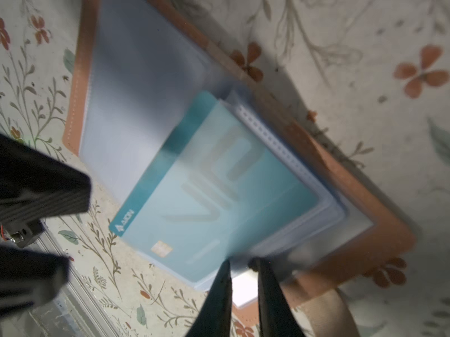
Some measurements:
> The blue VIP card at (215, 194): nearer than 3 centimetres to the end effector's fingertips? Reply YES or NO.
NO
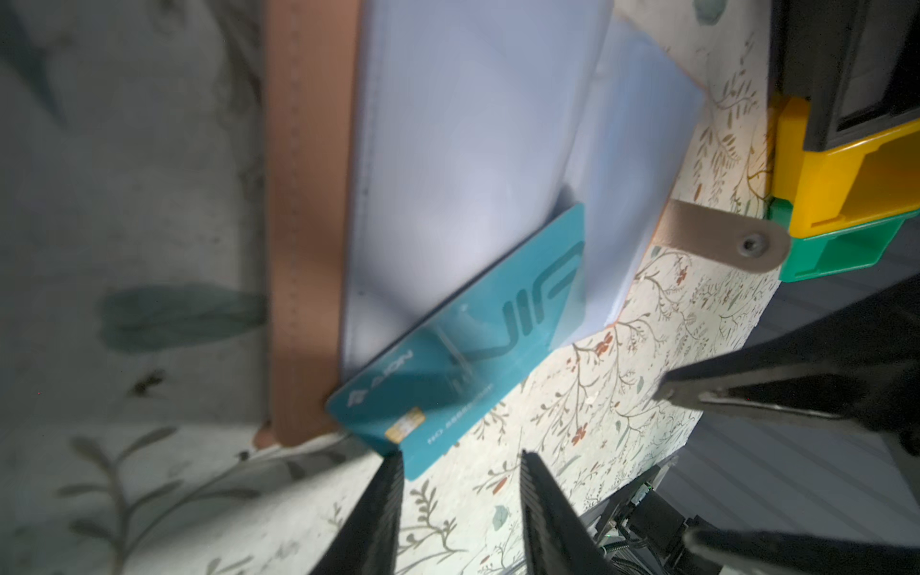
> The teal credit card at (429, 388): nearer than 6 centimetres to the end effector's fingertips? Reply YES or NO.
YES
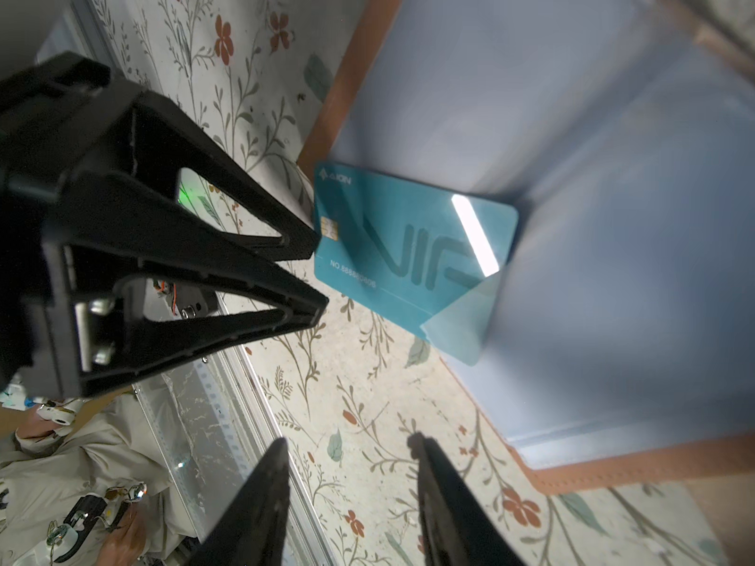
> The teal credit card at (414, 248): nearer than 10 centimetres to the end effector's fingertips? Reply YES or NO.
YES
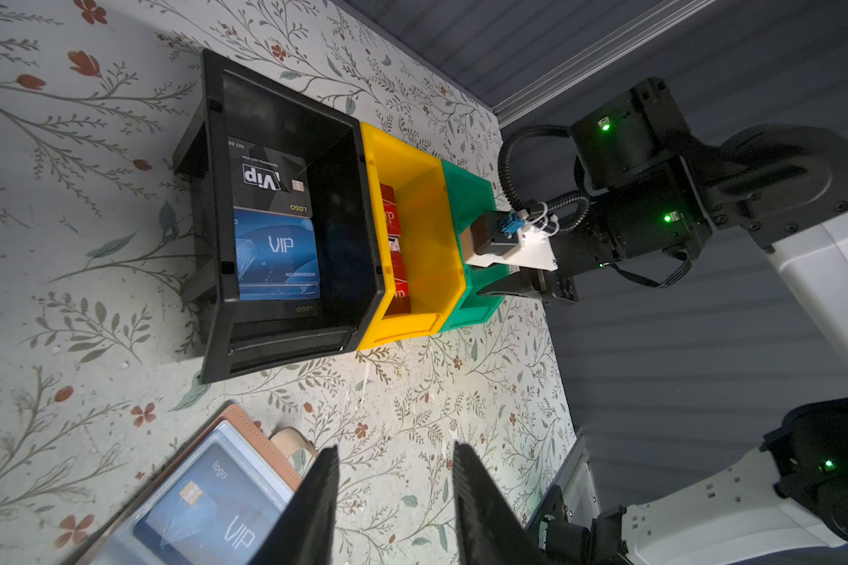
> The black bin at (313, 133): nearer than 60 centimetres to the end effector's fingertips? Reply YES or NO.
YES
